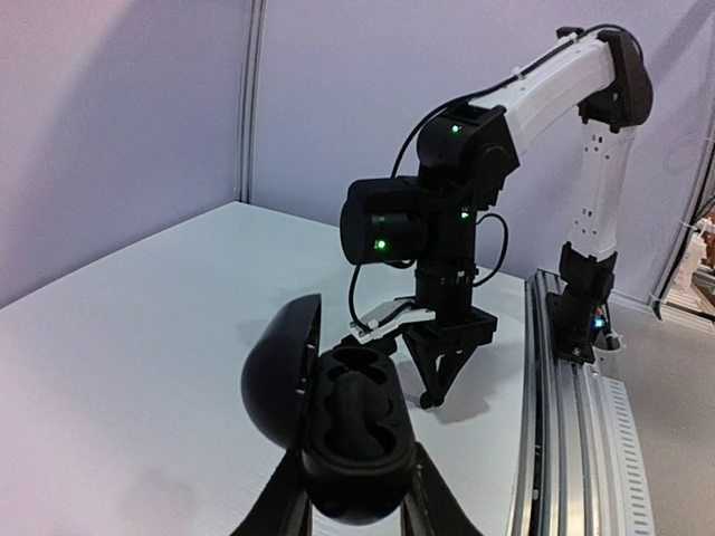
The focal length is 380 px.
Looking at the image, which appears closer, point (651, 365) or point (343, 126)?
point (651, 365)

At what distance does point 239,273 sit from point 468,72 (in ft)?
1.889

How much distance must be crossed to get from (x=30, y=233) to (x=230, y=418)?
442 mm

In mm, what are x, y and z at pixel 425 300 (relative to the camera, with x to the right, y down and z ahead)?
(66, 37, 349)

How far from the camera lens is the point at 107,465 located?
0.842ft

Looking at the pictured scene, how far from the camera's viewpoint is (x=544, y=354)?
489mm

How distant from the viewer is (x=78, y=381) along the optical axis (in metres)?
0.333

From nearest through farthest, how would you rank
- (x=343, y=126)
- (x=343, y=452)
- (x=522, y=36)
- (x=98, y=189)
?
(x=343, y=452), (x=98, y=189), (x=522, y=36), (x=343, y=126)

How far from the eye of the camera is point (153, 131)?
634mm

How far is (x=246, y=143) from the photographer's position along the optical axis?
907mm

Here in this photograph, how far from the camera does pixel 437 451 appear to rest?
0.334 m

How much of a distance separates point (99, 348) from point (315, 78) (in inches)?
27.41

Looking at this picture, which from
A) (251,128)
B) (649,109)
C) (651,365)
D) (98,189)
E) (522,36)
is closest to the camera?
(649,109)

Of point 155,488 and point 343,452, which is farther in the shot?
point 155,488

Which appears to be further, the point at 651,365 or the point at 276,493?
the point at 651,365

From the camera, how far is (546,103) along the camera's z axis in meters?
0.302

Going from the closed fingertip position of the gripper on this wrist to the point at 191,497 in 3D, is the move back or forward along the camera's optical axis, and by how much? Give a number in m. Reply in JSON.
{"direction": "forward", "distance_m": 0.161}

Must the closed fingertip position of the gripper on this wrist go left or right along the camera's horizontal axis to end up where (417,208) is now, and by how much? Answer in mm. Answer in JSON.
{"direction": "right", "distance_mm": 52}

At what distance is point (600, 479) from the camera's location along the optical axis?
294 mm

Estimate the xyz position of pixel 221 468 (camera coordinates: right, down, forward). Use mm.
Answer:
(-117, 182, 287)

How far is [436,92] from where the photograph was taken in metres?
0.705

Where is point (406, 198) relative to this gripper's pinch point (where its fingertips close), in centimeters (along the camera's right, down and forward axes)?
(4.2, -10.4, 21.1)

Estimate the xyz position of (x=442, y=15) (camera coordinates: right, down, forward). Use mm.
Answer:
(177, -494, 636)

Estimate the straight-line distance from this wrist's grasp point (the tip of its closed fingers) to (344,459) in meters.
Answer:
0.031

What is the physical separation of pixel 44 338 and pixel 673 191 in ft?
3.621

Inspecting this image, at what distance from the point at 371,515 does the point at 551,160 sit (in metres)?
0.753

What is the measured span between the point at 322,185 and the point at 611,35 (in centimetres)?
69.4
